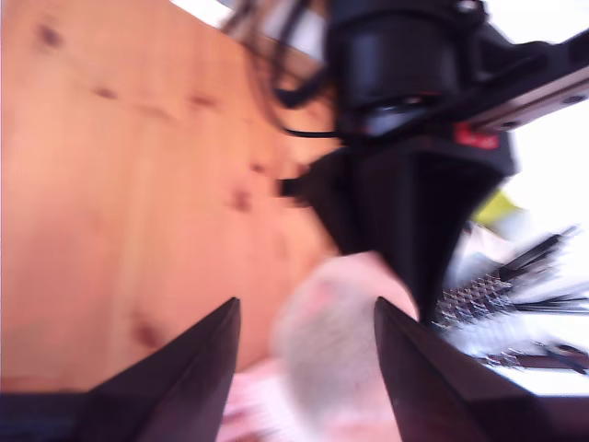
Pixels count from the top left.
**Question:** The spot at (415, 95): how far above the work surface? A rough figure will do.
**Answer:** 33 cm

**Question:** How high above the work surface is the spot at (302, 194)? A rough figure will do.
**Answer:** 26 cm

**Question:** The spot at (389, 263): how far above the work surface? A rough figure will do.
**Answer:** 29 cm

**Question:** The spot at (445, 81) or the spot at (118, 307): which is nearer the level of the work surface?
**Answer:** the spot at (118, 307)

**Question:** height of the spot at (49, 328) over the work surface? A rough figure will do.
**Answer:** 0 cm

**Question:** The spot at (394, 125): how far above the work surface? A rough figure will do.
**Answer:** 31 cm

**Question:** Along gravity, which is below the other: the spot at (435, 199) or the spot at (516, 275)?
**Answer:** the spot at (516, 275)

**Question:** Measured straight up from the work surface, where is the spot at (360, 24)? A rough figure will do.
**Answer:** 32 cm

